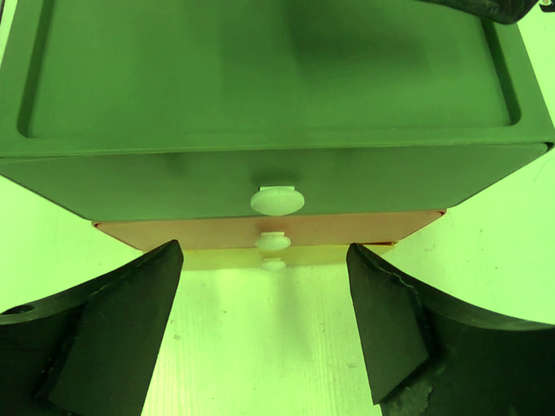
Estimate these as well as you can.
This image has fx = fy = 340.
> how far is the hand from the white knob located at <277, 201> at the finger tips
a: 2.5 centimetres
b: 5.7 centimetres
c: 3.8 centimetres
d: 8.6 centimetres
a
